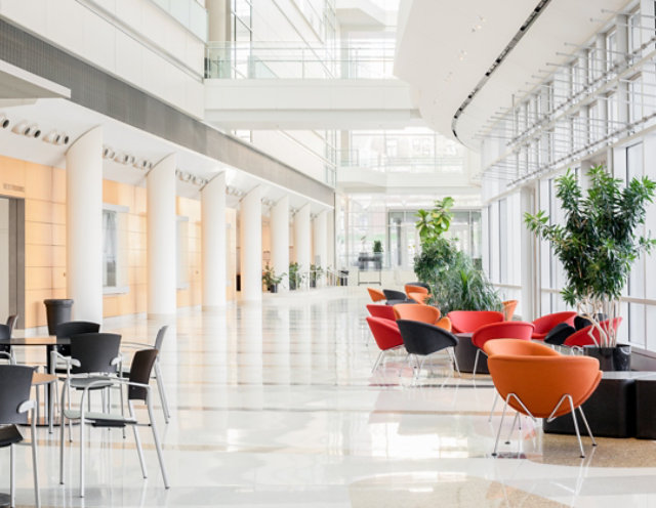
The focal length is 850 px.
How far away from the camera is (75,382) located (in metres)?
6.27

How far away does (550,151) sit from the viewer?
13430 mm

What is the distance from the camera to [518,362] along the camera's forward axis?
5.88 metres

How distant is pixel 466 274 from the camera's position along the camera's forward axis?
13.5 metres

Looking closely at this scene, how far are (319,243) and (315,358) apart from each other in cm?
2841

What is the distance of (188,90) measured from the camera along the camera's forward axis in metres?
18.5

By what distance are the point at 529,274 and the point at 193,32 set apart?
911 centimetres

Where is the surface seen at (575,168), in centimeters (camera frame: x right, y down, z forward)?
(364, -126, 1254)

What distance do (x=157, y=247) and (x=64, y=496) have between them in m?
14.5

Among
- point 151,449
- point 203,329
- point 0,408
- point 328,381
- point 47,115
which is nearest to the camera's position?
point 0,408

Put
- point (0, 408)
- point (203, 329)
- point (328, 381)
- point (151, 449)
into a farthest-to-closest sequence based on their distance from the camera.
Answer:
1. point (203, 329)
2. point (328, 381)
3. point (151, 449)
4. point (0, 408)

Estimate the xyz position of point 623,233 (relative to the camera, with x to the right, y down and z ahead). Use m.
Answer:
(2.64, -0.19, 7.62)

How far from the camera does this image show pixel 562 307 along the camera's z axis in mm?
13578

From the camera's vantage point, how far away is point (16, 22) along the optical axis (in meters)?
11.8

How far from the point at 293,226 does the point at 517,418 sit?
108ft

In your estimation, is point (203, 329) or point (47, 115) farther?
point (203, 329)

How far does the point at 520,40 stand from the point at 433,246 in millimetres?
8848

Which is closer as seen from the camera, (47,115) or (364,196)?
(47,115)

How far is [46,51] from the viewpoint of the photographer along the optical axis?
12.8 meters

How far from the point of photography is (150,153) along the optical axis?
713 inches

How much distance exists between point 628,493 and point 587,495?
249mm

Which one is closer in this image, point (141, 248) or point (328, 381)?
point (328, 381)

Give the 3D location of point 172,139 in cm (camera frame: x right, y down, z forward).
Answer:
(-325, -239, 1781)
